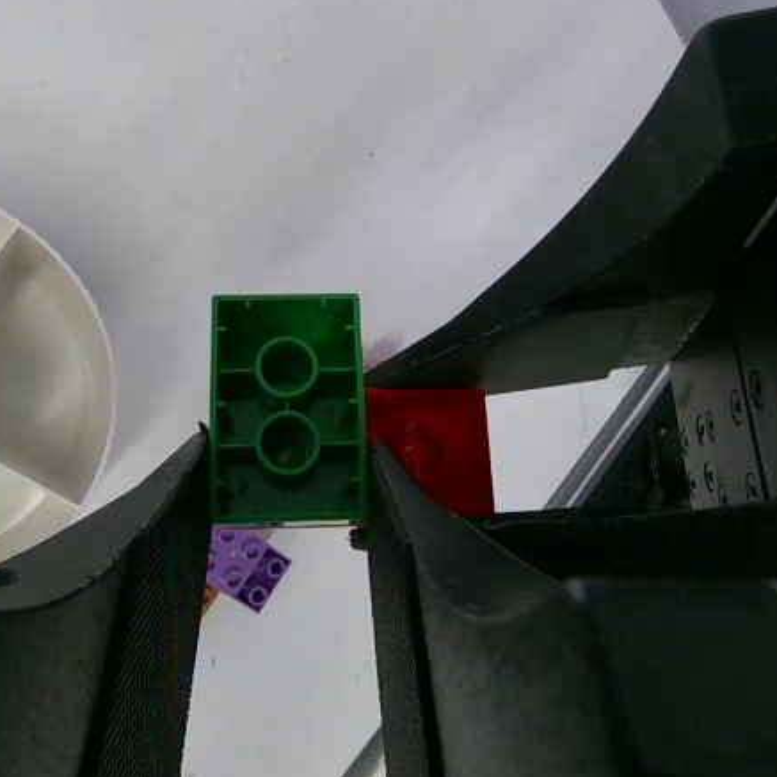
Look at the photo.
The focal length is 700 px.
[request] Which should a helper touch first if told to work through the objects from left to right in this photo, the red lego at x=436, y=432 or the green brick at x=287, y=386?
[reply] the green brick
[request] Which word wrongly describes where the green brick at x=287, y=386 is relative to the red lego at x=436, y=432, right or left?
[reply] right
